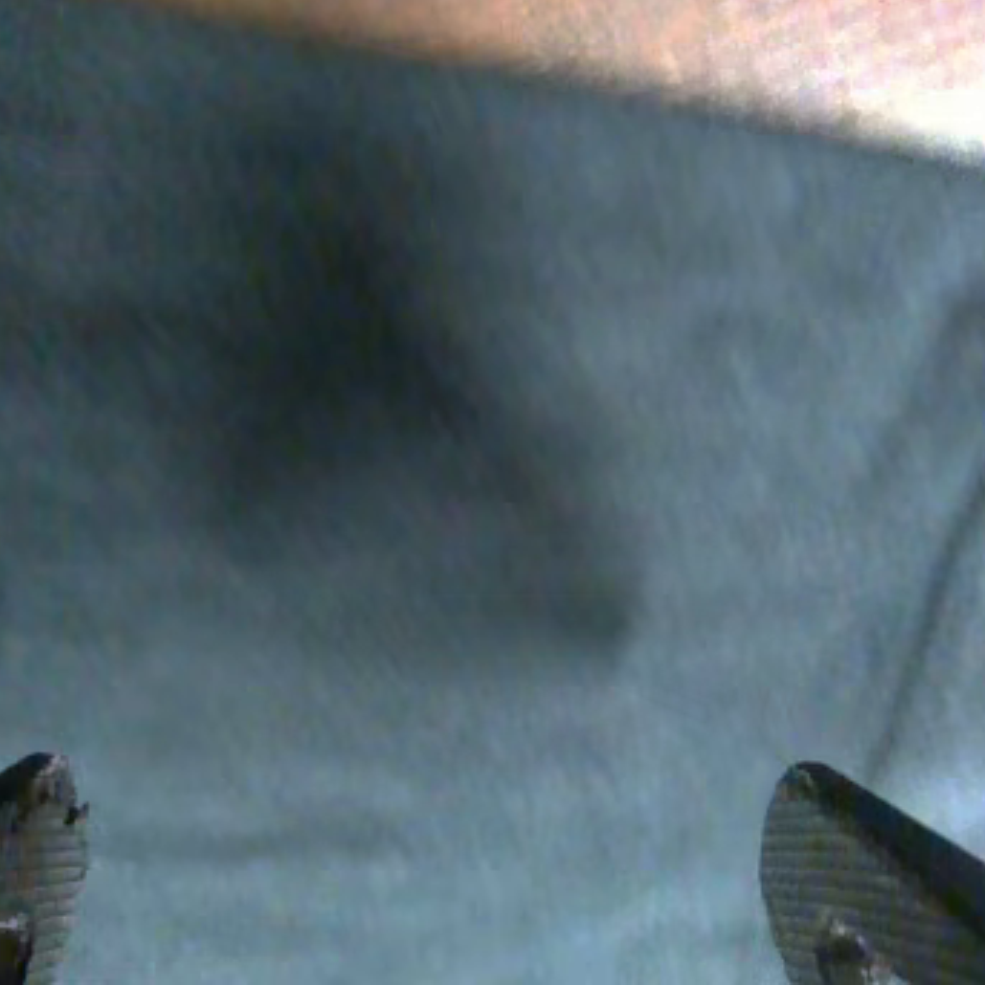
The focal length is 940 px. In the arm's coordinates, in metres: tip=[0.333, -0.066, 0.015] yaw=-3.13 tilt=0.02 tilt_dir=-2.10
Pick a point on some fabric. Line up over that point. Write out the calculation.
Fabric: pixel (435, 455)
Going straight down, the gripper lands at: (420, 664)
Error right in the picture ≈ 0.001 m
Error up in the picture ≈ 0.029 m
Picture right, in the arm's axes = (cos(yaw), sin(yaw)) = (cos(-3.13), sin(-3.13)) = (-1.000, -0.012)
Picture up, in the arm's axes = (-sin(yaw), cos(yaw)) = (0.012, -1.000)
Move = error right × picture right + error up × picture up = 0.001 × (-1.000, -0.012) + 0.029 × (0.012, -1.000) = (-0.001, -0.029) m
Target = tip + move = (0.333, -0.066) + (-0.001, -0.029) = (0.332, -0.095) m
Distance to move = √((-0.001)² + (-0.029)²) = 0.029 m
Already lined up (within 0.02 m)? 0.029 ≥ 0.02, so no
